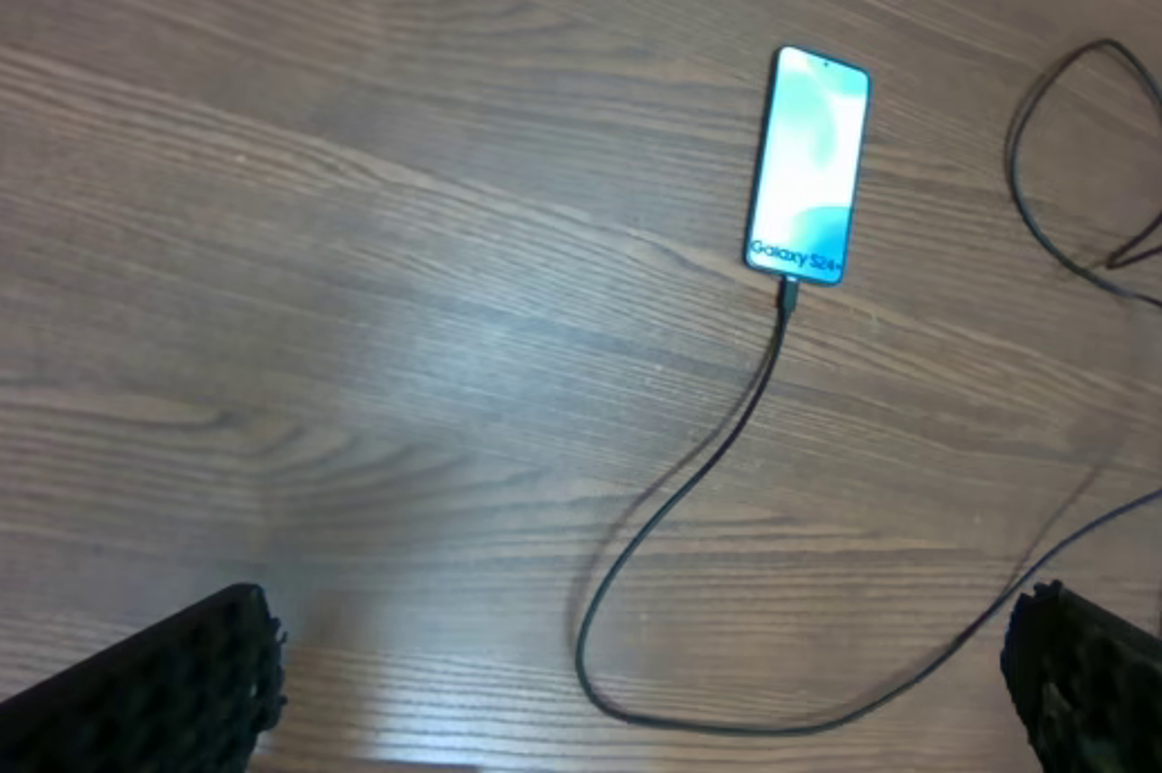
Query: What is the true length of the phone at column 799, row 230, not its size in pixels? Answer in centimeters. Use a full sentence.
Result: Tip to tip, the phone at column 799, row 230 measures about 15.4 centimeters.
